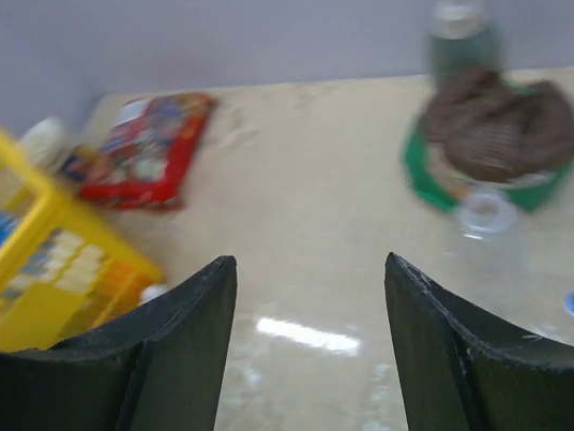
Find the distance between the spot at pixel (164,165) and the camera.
roughly 683 millimeters
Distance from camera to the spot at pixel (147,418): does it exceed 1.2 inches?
yes
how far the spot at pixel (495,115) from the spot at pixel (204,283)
roughly 365 millimeters
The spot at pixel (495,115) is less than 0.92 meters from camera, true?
yes
